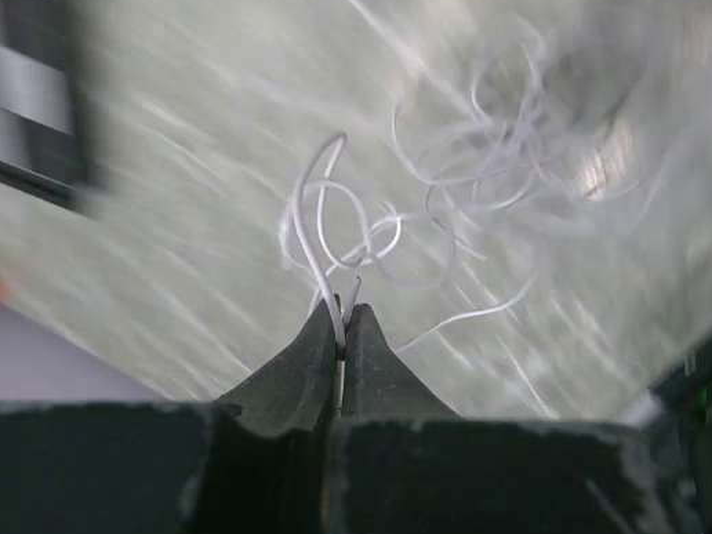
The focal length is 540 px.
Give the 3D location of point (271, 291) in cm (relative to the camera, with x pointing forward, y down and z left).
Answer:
(32.7, 1.5, 5.1)

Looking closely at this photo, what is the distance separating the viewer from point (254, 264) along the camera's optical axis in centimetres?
32.0

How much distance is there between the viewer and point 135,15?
25.8 cm

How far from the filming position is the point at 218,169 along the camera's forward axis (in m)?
0.290

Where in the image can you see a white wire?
(301, 210)

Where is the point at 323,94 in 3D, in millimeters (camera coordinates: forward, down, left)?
(245, -79, 15)

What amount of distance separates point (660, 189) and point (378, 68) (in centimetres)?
12.7

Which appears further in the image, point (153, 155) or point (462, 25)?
point (153, 155)

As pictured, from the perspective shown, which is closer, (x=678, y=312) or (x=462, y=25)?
(x=462, y=25)

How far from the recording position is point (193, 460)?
1.35 inches

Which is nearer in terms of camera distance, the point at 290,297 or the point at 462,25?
the point at 462,25

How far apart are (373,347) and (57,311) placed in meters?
0.397

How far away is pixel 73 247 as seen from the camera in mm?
374

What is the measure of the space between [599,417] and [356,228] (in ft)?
0.544

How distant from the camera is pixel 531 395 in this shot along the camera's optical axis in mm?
297

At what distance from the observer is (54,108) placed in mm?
281

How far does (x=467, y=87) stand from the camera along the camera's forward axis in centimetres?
21.9

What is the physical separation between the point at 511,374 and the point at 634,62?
169 mm
